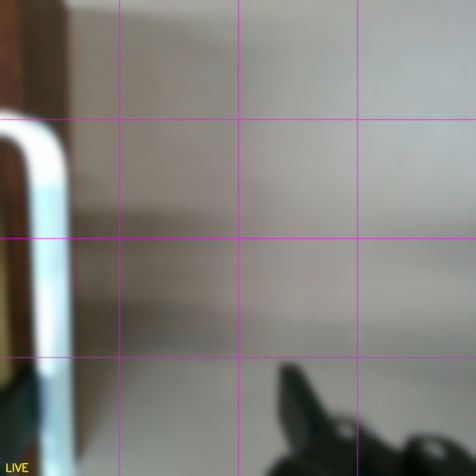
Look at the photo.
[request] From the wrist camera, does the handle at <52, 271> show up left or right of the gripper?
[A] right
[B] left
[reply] B
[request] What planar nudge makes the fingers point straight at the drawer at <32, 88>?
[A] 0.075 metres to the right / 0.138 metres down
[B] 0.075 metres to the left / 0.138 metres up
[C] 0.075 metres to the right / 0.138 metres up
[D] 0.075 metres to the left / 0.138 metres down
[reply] B
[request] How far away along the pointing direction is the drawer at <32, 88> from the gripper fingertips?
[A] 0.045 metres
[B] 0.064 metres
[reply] B
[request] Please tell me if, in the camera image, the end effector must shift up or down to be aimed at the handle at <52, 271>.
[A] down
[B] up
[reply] B
